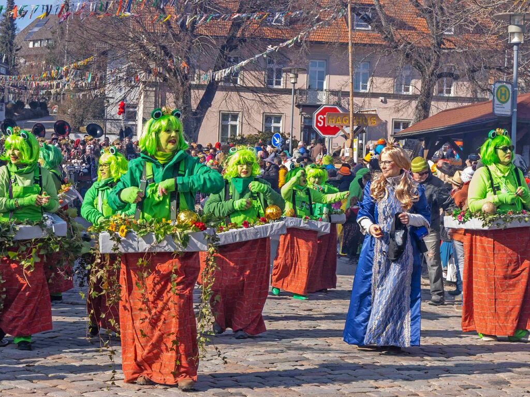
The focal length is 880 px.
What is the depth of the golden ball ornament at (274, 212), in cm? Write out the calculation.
Edge pixels: (265, 213), (282, 213)
Actual size: about 17.0 cm
Size in the image = 282 - 265 = 17 px
Distance = focal length * actual size / size in the image = 880 * 17.0 / 17 = 880.0 cm
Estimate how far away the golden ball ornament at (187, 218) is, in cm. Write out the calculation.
Edge pixels: (176, 218), (198, 218)
Actual size: about 14.2 cm
Size in the image = 198 - 176 = 22 px
Distance = focal length * actual size / size in the image = 880 * 14.2 / 22 = 568.0 cm
